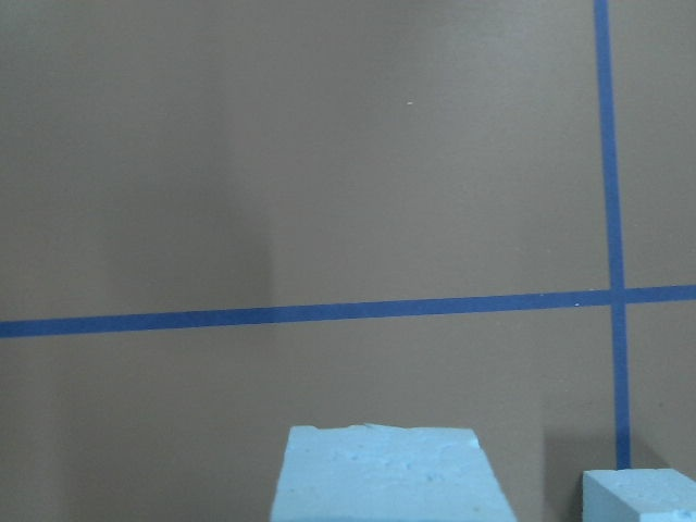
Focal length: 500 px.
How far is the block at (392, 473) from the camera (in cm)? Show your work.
True span ~ 5.8 cm
Endpoints: (281, 473), (492, 473)
Span in the image = 492 - 281 = 211 px
Distance = focal length * true span / span in the image = 500 * 5.8 / 211 = 13.7 cm
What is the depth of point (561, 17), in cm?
32.7
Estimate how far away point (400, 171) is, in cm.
32.1
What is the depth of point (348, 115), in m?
0.319
